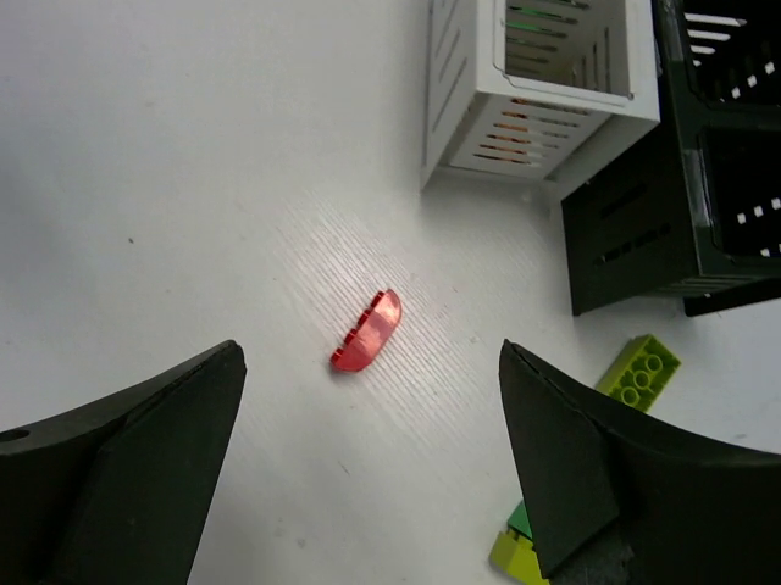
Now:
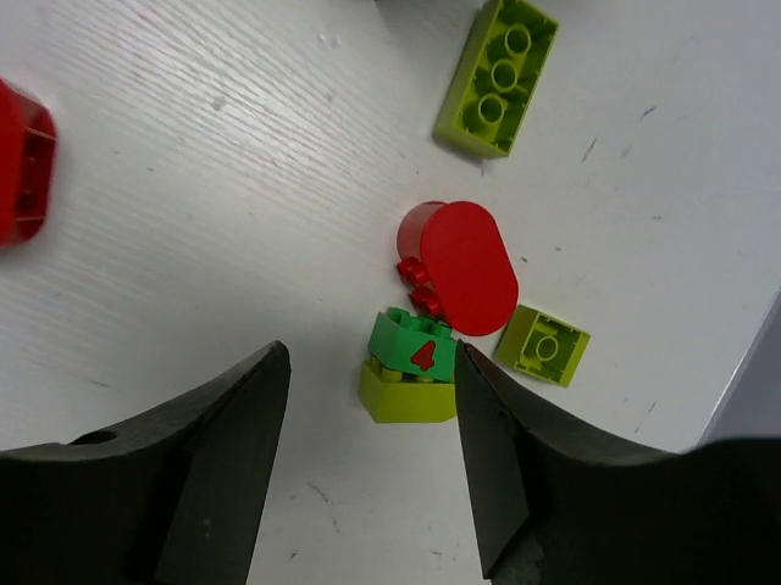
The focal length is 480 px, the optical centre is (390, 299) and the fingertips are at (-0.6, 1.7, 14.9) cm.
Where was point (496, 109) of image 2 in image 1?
[632, 397]
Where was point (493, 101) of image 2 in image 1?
[631, 392]
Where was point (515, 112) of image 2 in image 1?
[645, 402]
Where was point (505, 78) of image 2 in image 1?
[642, 381]
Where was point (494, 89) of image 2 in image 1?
[634, 385]
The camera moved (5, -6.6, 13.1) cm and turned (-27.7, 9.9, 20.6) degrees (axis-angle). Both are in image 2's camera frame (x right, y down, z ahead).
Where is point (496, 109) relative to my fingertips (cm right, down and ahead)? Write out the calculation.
Match in image 1: (632, 397)
Lens distortion: small, but the parallax is too slight for a reliable depth
Estimated depth ≈ 21.5 cm
Right of the camera = (x - centre x) × depth / focal length = (496 - 390) × 21.5 / 480 = 4.7 cm
Down from the camera = (y - centre y) × depth / focal length = (109 - 299) × 21.5 / 480 = -8.5 cm
Offset = (right, down, depth) - fingertips = (4.7, -8.5, 21.5) - (-0.6, 1.7, 14.9) = (5.3, -10.2, 6.6) cm
Between the fingers? no
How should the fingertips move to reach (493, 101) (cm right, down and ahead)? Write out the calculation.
Match in image 1: (631, 392)
Lens distortion: small, but the parallax is too slight for a reliable depth
Estimated depth ≈ 21.3 cm
Right of the camera = (x - centre x) × depth / focal length = (493 - 390) × 21.3 / 480 = 4.6 cm
Down from the camera = (y - centre y) × depth / focal length = (101 - 299) × 21.3 / 480 = -8.8 cm
Offset = (right, down, depth) - fingertips = (4.6, -8.8, 21.3) - (-0.6, 1.7, 14.9) = (5.2, -10.5, 6.4) cm
Between the fingers? no
